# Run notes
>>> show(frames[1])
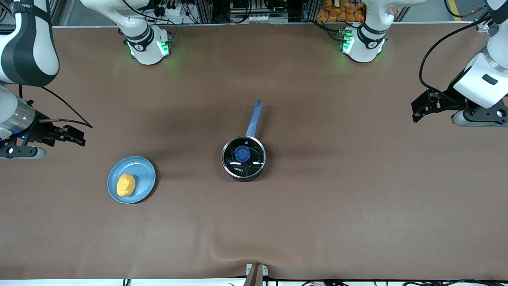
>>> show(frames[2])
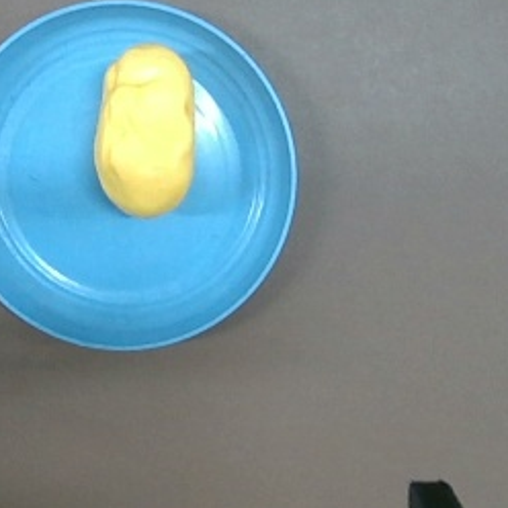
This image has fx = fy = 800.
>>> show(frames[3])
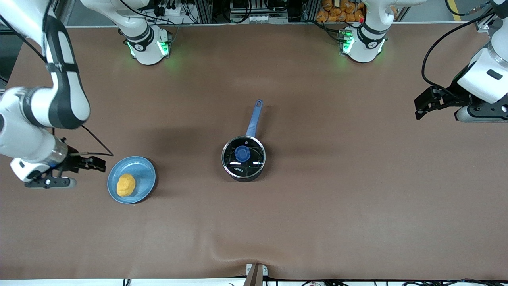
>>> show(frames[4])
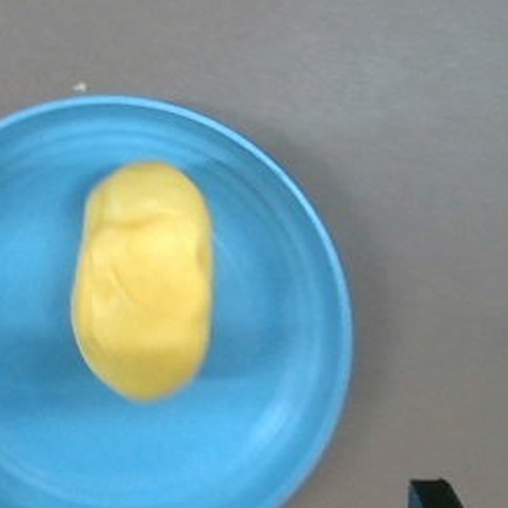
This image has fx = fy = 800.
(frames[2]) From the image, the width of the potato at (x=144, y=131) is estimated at 2 inches.
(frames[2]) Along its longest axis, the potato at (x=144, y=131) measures 4 inches.
